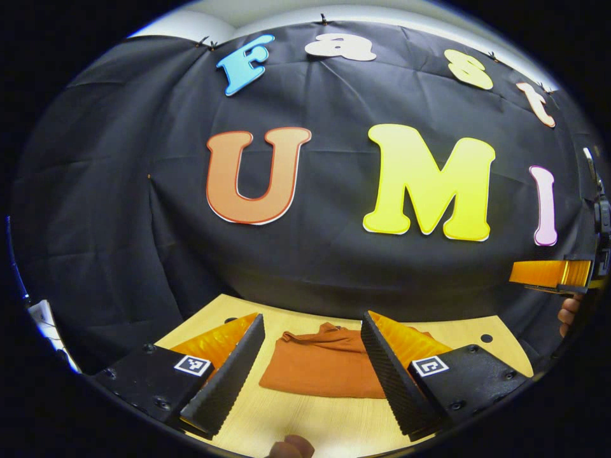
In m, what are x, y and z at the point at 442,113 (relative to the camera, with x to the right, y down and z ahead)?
(0.299, -0.298, 0.305)

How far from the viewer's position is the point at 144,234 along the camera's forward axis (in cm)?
50.7

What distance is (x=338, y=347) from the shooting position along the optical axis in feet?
1.32

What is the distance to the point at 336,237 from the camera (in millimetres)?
438

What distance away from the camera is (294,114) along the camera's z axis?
1.294 ft

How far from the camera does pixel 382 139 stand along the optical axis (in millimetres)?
353

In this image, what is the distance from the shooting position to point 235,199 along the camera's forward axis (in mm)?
467

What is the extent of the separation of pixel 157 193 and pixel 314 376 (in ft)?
2.32

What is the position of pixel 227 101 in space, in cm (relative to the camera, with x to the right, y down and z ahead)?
(-21.8, -39.3, 42.1)

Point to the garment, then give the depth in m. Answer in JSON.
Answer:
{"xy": [323, 366], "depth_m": 0.349}

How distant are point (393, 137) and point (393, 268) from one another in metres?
0.32

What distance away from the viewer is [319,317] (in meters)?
0.52

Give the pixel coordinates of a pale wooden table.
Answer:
(320, 423)

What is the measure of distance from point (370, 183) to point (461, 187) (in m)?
0.20

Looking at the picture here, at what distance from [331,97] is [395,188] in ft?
0.91

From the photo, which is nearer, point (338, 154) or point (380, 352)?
point (380, 352)

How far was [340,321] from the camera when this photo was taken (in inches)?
19.42

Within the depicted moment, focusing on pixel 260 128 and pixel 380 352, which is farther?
pixel 260 128
